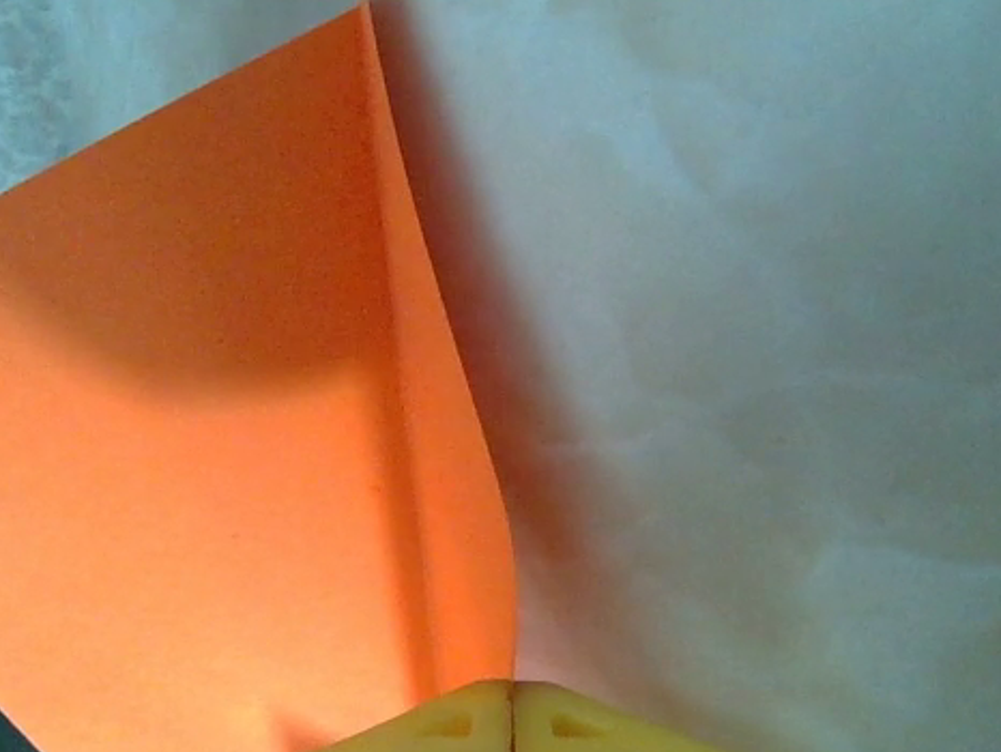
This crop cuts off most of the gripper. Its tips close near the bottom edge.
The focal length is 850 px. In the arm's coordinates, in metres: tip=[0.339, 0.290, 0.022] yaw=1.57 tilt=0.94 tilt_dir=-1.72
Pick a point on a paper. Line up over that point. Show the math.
Paper: pixel (151, 435)
Going straight down, the gripper lands at: (586, 687)
Error right in the image ≈ -0.051 m
Error up in the image ≈ 0.024 m
Image right, in the arm's axes = (cos(yaw), sin(yaw)) = (cos(1.57), sin(1.57)) = (0.001, 1.000)
Image up, in the arm's axes = (-sin(yaw), cos(yaw)) = (-1.000, 0.001)
Move = error right × image right + error up × image up = -0.051 × (0.001, 1.000) + 0.024 × (-1.000, 0.001) = (-0.024, -0.051) m
Goal = tip + move = (0.339, 0.290) + (-0.024, -0.051) = (0.315, 0.239) m
Distance to move = √((-0.024)² + (-0.051)²) = 0.056 m
Lined up already (within 0.02 m)? 0.056 ≥ 0.02, so no
